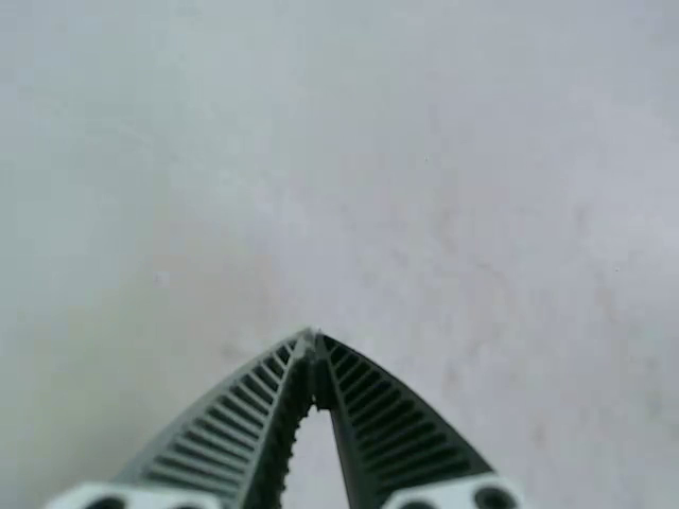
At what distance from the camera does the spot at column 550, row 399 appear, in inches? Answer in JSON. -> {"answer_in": 7}
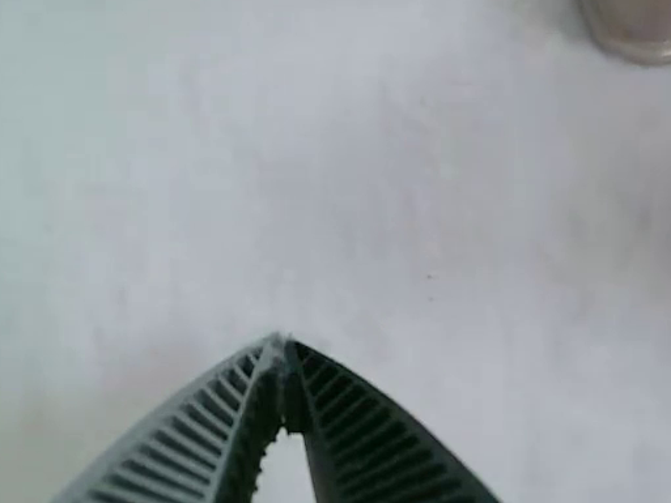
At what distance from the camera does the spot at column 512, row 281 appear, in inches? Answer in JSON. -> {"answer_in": 6}
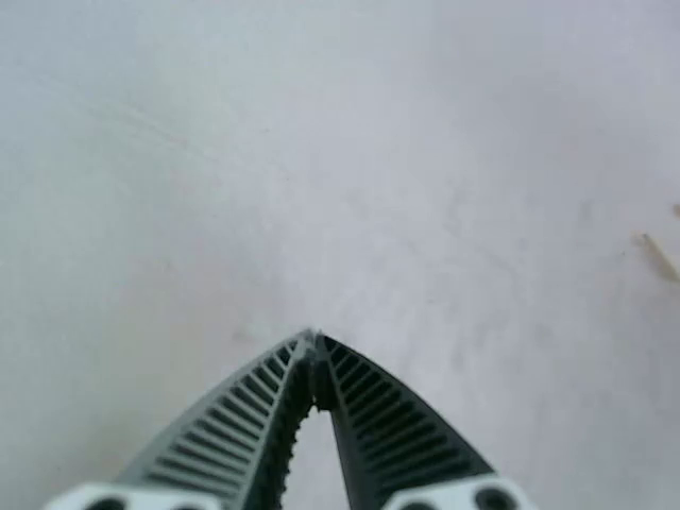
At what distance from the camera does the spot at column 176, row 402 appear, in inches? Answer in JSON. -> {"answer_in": 7}
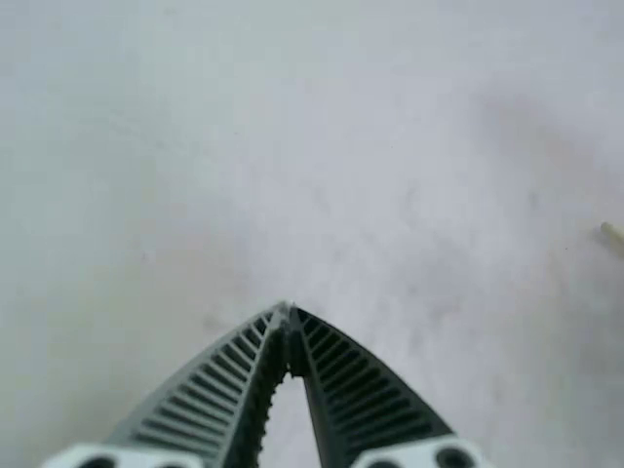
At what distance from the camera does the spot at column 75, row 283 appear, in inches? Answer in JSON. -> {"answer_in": 7}
